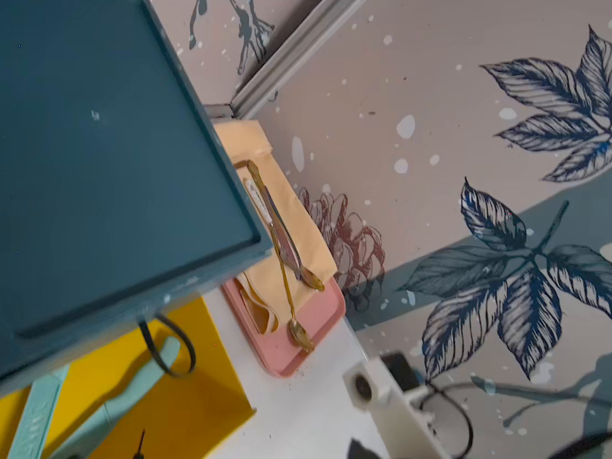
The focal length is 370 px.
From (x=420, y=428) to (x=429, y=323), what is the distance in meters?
0.516

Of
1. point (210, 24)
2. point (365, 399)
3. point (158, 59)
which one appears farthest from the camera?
point (210, 24)

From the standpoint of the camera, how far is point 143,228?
0.180 metres

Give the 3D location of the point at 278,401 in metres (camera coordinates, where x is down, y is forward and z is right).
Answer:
(0.223, 0.503, -0.041)

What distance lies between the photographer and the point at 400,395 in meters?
0.287

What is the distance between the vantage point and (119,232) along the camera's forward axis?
166mm

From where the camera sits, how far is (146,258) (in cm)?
17.3

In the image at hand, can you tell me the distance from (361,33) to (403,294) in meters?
0.445

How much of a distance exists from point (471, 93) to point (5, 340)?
0.680 m

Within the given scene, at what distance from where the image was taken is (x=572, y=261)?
0.655 m

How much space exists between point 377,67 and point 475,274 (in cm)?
36.9

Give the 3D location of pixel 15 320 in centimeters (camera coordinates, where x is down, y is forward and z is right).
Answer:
(3.1, 11.3, -10.5)

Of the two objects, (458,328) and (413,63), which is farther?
(458,328)

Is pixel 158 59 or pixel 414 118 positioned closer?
pixel 158 59

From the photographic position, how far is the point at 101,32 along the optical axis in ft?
0.706

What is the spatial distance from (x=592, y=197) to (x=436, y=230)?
195 millimetres

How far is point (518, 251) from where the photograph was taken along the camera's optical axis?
2.228ft

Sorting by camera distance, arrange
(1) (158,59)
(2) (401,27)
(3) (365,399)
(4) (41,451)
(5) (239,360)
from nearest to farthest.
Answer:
(4) (41,451), (1) (158,59), (3) (365,399), (5) (239,360), (2) (401,27)

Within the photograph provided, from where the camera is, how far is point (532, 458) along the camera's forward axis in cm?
75.0

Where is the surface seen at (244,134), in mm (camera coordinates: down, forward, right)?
(-164, 692, -119)

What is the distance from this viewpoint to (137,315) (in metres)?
0.157

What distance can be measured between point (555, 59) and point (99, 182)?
0.635 m
